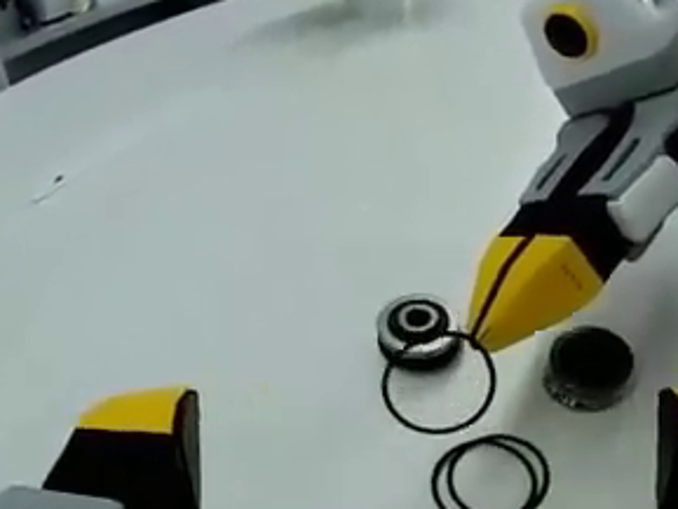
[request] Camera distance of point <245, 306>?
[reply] 306 mm
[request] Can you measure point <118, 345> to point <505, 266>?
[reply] 237 mm
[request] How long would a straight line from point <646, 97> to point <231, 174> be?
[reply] 345 mm
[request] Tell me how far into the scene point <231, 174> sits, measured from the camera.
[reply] 434 mm
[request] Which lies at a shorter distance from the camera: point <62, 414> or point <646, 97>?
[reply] Point <646, 97>
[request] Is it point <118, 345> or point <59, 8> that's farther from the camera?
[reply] Point <59, 8>
